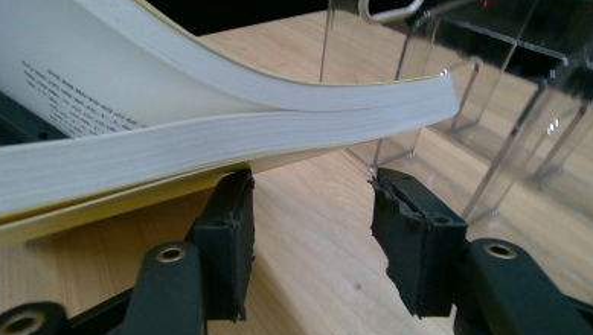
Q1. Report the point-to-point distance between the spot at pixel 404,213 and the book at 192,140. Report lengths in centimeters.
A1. I get 5 centimetres.

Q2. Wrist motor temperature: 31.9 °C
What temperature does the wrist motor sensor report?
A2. 31.9 °C

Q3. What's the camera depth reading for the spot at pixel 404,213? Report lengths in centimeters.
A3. The camera is 8 centimetres from the spot at pixel 404,213.

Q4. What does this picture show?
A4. A thick, partly open book extends above a robot gripper's black fingers, with a clear plastic holder to the right and a light wooden surface below.

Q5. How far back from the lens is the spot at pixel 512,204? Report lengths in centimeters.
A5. The spot at pixel 512,204 sits about 26 centimetres away.

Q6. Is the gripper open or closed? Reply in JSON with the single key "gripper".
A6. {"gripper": "open"}

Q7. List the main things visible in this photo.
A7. book, gripper fingers, clear plastic holder, wooden surface

